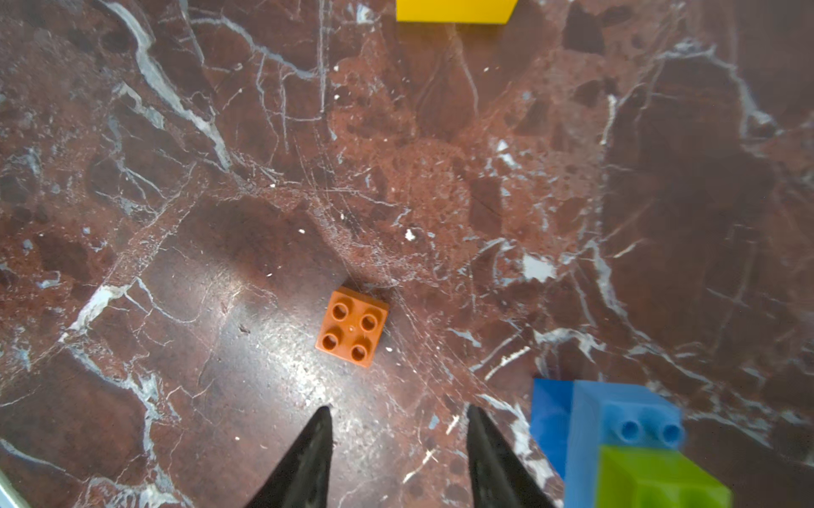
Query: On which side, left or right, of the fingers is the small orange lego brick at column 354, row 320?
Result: Left
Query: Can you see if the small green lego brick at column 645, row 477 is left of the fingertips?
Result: No
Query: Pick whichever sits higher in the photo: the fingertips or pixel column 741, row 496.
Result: The fingertips
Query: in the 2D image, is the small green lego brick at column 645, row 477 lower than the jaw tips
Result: Yes
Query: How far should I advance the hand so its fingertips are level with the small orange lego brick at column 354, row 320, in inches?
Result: 2.4 in
